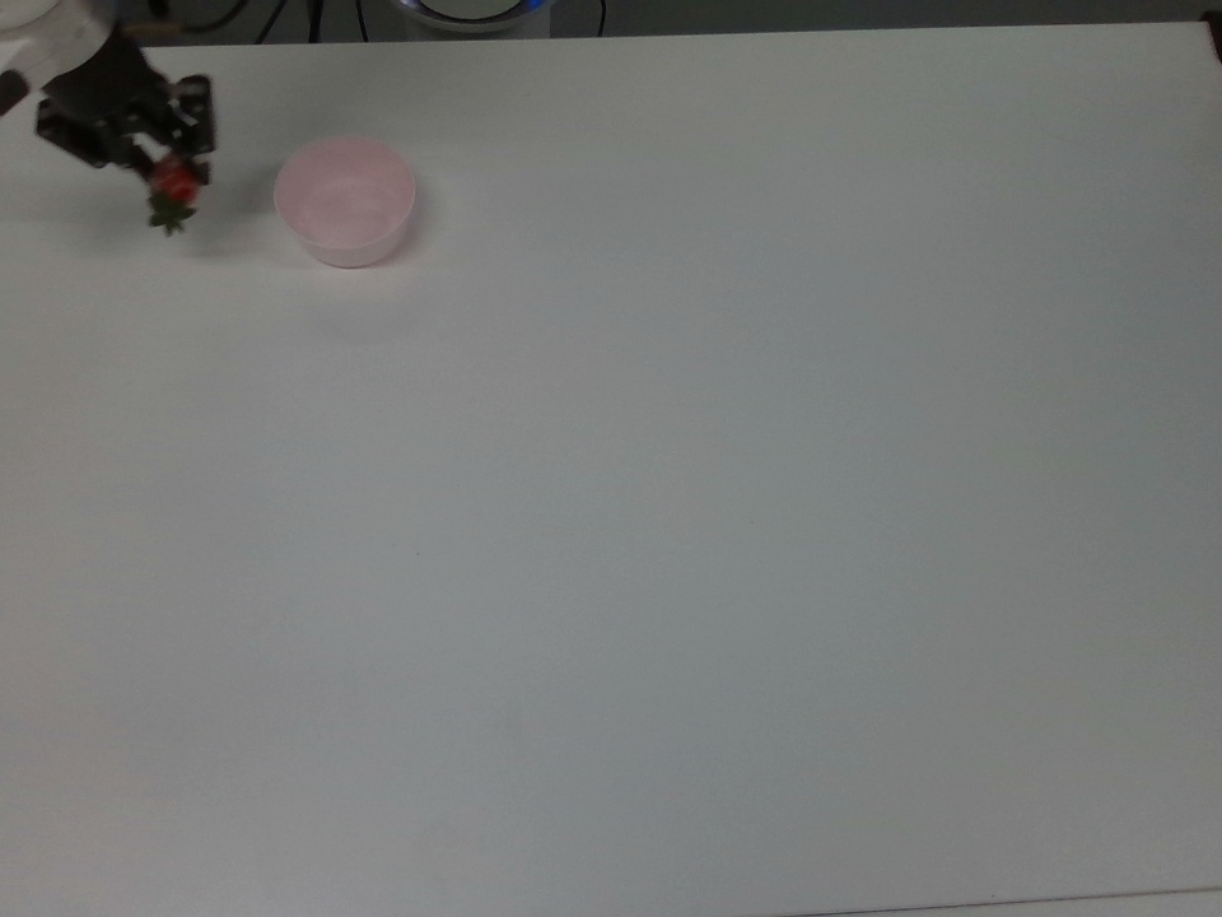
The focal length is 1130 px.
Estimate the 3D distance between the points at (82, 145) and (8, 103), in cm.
13.6
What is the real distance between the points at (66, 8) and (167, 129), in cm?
15.4
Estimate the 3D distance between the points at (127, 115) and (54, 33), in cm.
11.0
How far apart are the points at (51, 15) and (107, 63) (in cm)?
6.1
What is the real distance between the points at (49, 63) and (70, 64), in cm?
1.5
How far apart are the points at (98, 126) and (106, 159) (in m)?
0.057
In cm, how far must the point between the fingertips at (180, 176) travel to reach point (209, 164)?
3.5
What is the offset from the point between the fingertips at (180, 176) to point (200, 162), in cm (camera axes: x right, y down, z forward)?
2.5, -0.5, -2.6
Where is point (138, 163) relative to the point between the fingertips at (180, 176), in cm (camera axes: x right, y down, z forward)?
-2.2, -0.2, -3.1
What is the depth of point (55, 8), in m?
0.704
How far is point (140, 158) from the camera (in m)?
0.902
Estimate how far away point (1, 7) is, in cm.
68.7
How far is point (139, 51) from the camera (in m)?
0.800
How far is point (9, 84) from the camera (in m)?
0.724
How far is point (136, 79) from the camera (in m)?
0.794
